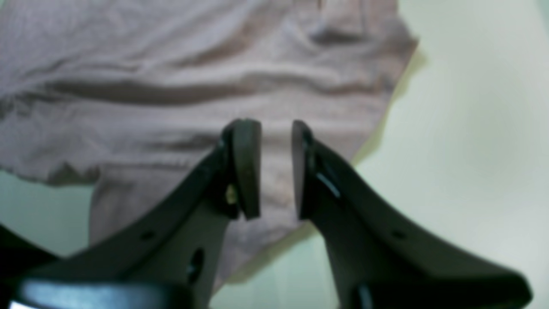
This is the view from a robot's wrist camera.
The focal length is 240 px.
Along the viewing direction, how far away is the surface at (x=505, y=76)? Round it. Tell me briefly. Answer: Approximately 18 cm.
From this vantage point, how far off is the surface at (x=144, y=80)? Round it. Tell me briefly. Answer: 24 cm, roughly.
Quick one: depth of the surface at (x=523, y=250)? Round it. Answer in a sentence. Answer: I'd say 16 cm.
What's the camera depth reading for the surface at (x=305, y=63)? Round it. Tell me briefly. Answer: Estimated at 22 cm.
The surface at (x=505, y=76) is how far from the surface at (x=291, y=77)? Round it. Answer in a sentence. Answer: The distance is about 17 cm.
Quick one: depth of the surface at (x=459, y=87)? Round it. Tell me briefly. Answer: About 19 cm.
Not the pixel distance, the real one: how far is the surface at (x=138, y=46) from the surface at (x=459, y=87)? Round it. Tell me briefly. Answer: roughly 31 cm
